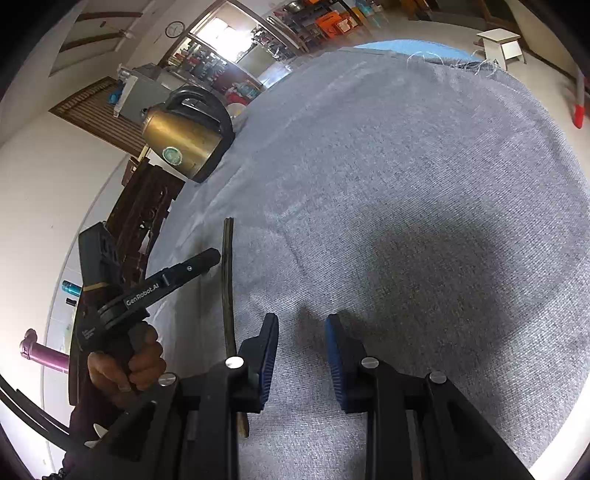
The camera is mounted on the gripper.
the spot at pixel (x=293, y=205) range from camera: 199 mm
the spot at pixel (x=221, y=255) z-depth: 259 mm
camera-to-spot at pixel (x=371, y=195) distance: 145 mm
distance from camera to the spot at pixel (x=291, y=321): 154 mm
